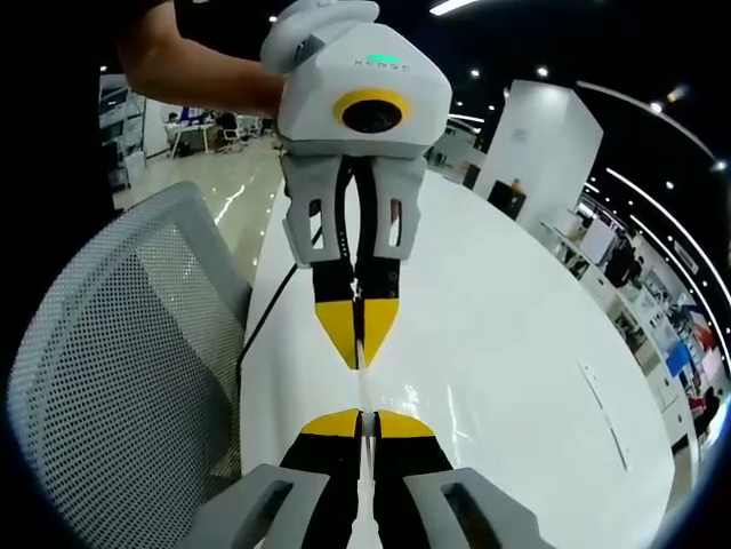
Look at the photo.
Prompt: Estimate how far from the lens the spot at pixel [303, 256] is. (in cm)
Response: 13.1 cm

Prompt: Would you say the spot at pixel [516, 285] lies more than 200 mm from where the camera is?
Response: Yep

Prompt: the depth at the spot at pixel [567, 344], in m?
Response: 0.390 m

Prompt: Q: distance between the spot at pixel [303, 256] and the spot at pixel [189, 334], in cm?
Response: 16.0 cm

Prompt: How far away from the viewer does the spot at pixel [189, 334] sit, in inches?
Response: 7.4 in

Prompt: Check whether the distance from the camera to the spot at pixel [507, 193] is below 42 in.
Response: Nope

